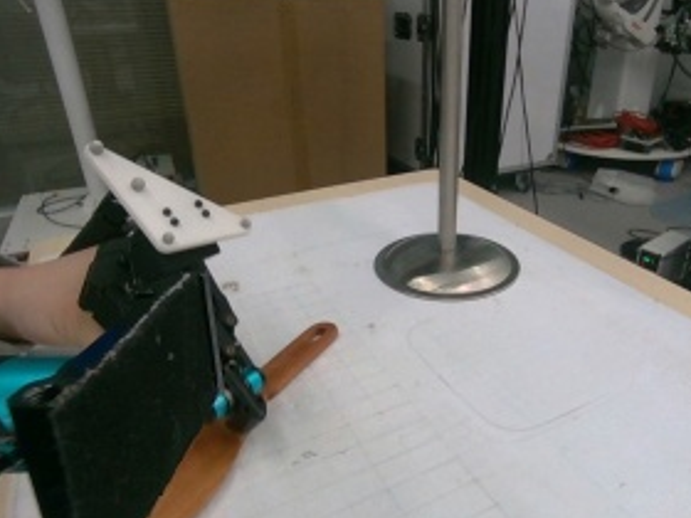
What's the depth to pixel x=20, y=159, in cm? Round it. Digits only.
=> 247
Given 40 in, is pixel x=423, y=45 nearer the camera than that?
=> no
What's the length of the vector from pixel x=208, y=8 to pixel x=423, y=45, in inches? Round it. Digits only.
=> 39
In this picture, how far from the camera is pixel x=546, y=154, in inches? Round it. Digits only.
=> 100
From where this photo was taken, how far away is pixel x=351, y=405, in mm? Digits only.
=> 368
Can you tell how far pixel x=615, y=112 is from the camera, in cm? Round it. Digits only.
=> 287
